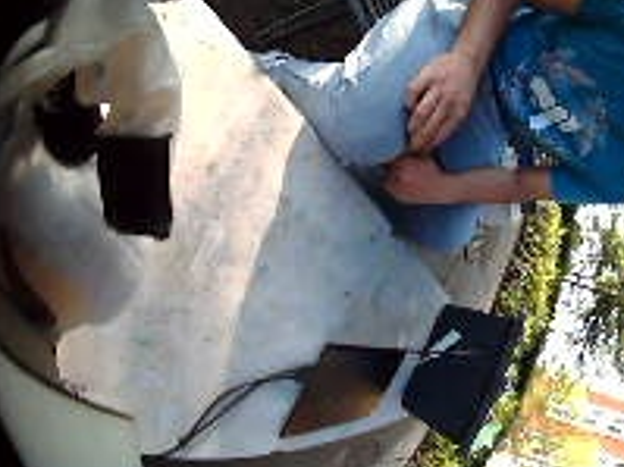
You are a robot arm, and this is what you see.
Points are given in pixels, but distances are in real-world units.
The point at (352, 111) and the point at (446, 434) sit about 90.1 centimeters from each other.
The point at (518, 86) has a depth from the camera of 28.7 centimeters.
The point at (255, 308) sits 33.9 centimeters from the camera.
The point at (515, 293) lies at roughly 301.9 centimeters from the camera.
